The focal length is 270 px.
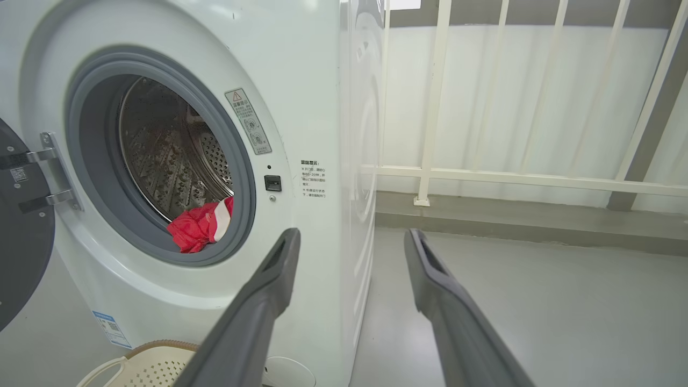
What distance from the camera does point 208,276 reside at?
1.575 feet

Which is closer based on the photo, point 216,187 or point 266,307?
point 266,307

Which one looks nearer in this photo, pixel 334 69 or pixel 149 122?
pixel 334 69

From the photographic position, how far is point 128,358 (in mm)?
493

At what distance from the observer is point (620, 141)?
1065 millimetres

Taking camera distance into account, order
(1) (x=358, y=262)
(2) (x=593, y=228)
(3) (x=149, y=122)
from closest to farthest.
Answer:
(1) (x=358, y=262) < (3) (x=149, y=122) < (2) (x=593, y=228)

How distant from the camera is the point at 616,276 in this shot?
909mm

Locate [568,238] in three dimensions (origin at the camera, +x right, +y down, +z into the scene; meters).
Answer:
(0.971, 0.103, 1.095)

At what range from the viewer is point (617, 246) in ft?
3.471

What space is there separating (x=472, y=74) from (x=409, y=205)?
63.7cm

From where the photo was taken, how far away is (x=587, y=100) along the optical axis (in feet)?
3.424

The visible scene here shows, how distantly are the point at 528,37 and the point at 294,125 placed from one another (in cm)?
124.5

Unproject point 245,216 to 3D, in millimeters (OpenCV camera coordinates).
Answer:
(-147, 3, 400)

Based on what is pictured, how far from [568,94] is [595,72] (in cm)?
11.7

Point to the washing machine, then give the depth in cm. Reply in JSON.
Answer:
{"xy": [309, 80], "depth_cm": 28.3}

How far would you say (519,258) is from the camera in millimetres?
1028

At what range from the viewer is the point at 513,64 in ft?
3.529

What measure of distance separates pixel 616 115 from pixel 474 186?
2.029 ft
